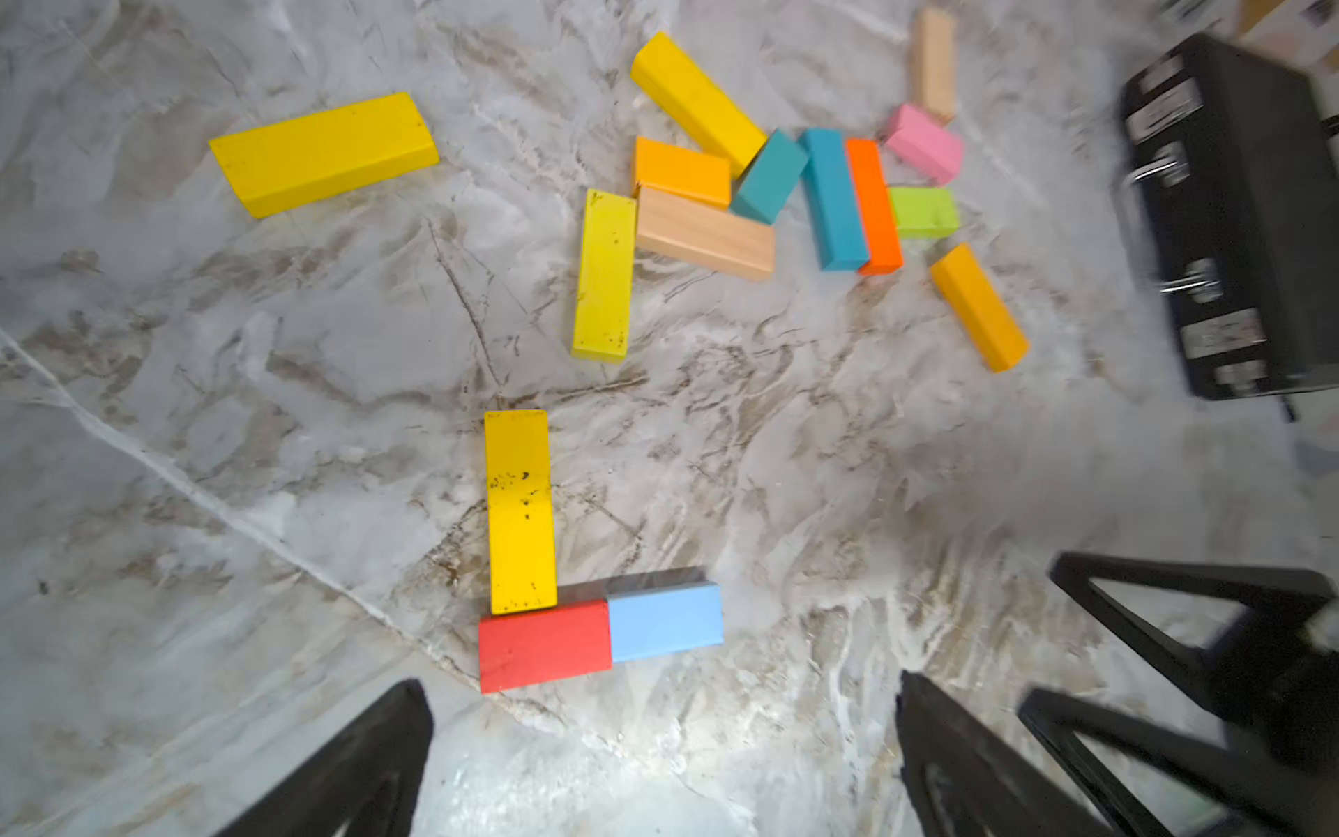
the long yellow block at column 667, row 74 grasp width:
3.3 centimeters
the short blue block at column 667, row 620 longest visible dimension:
5.9 centimeters
